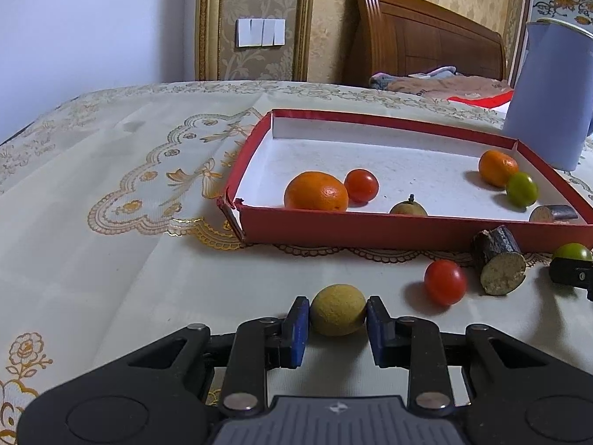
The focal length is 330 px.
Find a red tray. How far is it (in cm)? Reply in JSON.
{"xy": [411, 234], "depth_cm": 21.0}
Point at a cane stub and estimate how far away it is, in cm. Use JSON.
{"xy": [498, 262], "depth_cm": 18.6}
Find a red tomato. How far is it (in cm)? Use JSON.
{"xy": [446, 282], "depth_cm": 17.9}
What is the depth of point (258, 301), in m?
0.174
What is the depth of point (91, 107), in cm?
45.6
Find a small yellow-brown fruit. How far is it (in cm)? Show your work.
Pixel: (338, 314)
Opposite edges: (338, 284), (338, 337)
Size in pixels = 337 - 284 = 53 px
True size ~ 2.5 cm
Depth = focal length * true size / size in pixels = 330 * 2.5 / 53 = 15.6 cm
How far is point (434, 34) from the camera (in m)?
1.420
